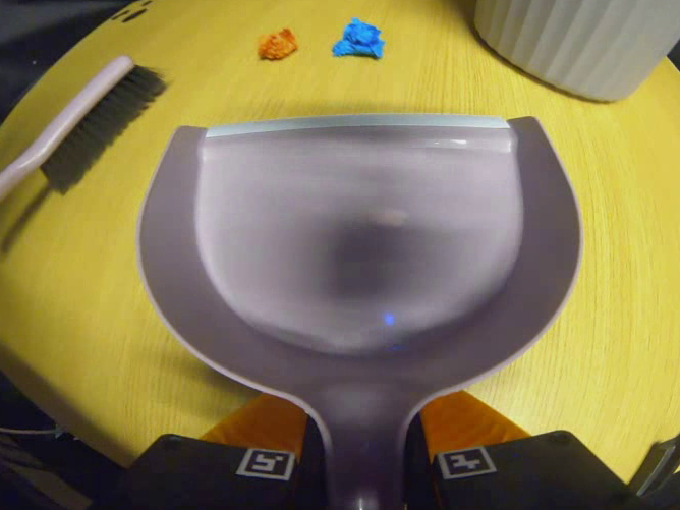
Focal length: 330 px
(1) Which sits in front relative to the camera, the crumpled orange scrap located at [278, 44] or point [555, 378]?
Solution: point [555, 378]
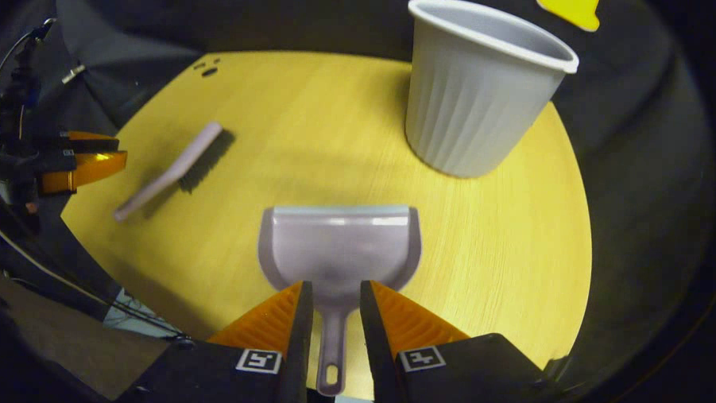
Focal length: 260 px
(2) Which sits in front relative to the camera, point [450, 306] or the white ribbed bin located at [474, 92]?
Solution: white ribbed bin located at [474, 92]
